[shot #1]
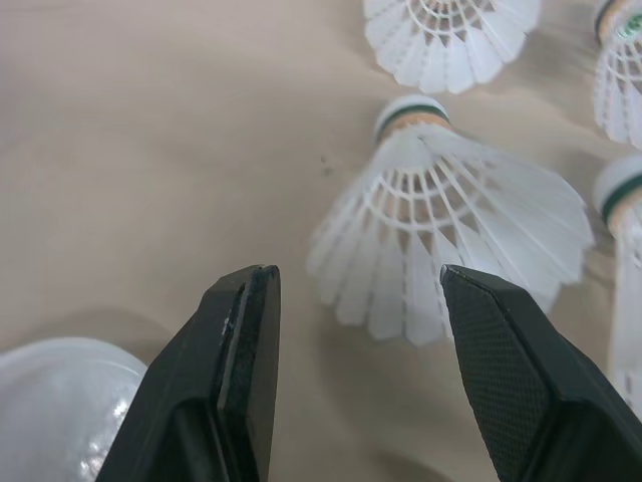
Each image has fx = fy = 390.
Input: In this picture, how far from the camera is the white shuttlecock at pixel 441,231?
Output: Approx. 12.2 cm
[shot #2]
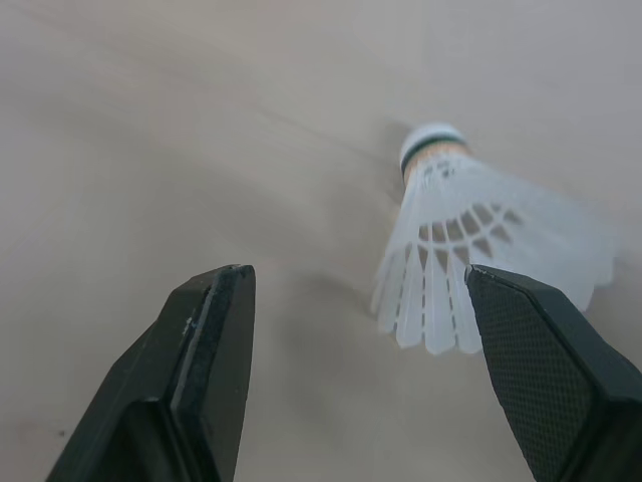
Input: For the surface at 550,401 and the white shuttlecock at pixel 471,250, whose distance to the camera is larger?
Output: The white shuttlecock at pixel 471,250
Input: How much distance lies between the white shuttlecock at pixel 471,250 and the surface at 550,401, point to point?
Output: Approx. 7.7 cm
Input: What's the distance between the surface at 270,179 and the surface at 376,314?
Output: Approx. 5.3 cm
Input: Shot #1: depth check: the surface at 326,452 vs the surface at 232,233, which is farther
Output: The surface at 232,233
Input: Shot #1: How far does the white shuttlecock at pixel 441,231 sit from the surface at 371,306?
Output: Approx. 3.6 cm
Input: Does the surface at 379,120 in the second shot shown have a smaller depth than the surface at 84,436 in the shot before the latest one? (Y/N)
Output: N
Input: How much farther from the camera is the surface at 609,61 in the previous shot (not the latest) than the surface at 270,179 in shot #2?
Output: 3.2 cm
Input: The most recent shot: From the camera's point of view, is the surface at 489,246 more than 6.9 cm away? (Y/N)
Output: Y
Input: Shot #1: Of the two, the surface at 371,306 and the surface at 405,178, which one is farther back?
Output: The surface at 405,178
